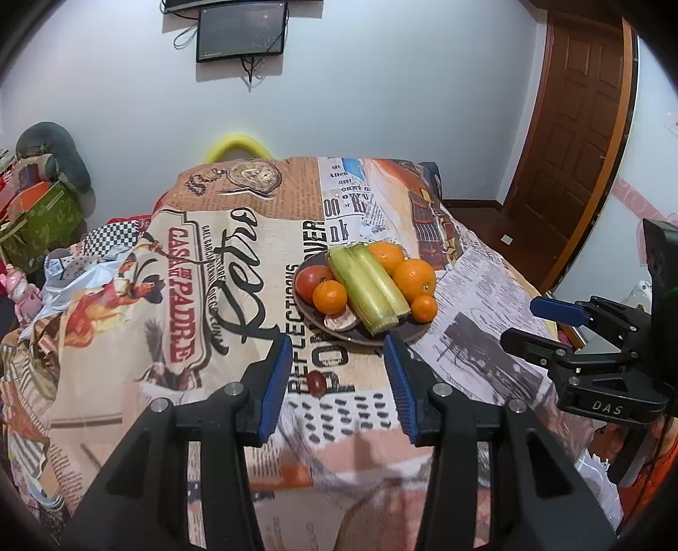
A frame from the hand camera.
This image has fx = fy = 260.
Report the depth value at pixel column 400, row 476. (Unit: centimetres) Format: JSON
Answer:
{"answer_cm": 17.7}
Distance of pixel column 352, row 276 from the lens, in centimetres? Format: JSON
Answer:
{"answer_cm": 28.8}
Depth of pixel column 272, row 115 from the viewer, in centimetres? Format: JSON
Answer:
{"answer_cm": 108.2}
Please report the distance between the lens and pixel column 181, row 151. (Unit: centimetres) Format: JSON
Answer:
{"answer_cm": 102.1}
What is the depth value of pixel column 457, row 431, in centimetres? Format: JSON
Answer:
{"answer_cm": 5.5}
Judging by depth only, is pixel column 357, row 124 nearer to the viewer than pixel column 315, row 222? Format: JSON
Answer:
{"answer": false}
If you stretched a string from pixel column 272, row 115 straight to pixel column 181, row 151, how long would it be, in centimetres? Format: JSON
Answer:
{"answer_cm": 49.6}
